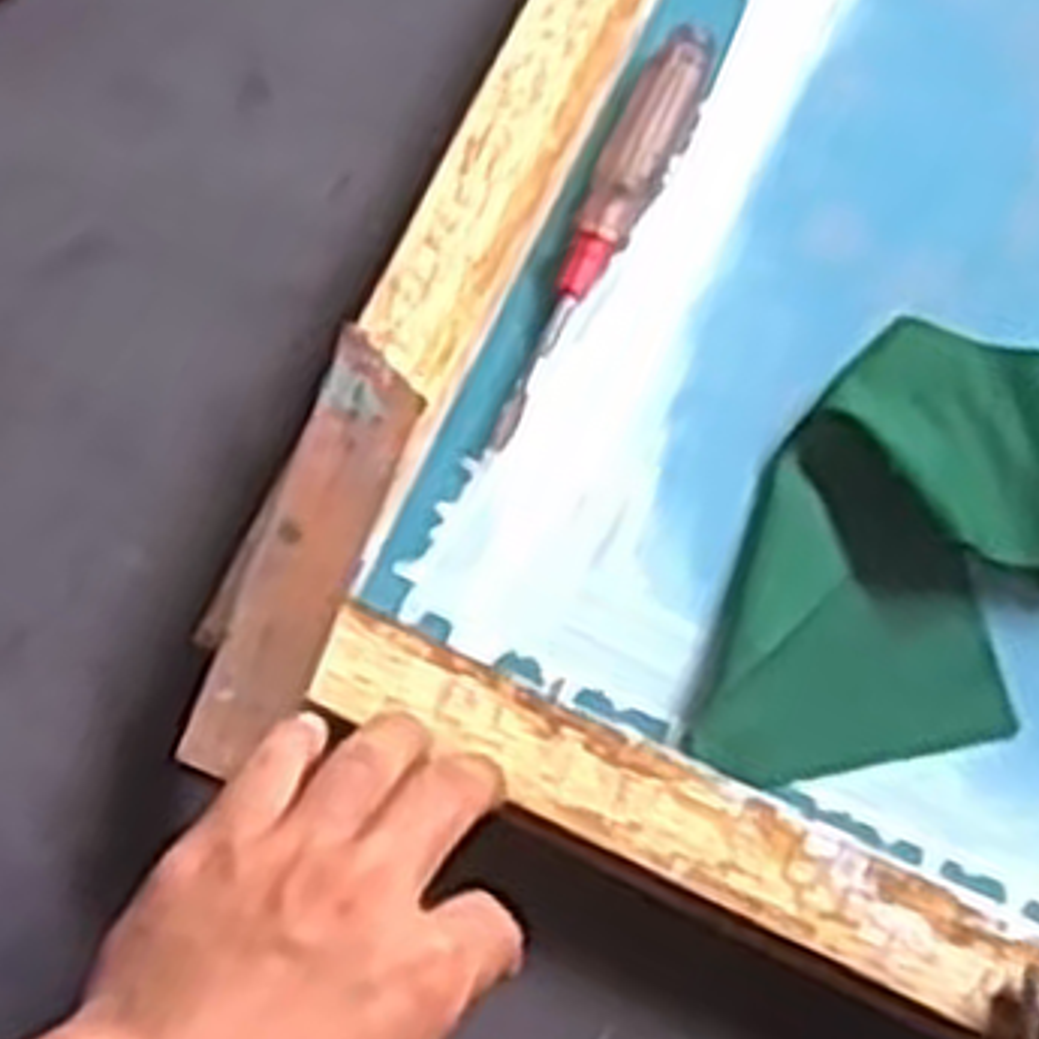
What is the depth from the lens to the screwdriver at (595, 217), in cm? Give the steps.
Opposite edges: (696, 28), (483, 456)
Real size parallel to the image plane ≈ 16.3 cm
Size in the image = √((696 − 483)² + (456 − 28)²) = 478 px
Focal length ≈ 2170 px
Distance from the camera = focal length × real size ÷ size in the image = 2170 × 16.3 ÷ 478 = 74.0 cm
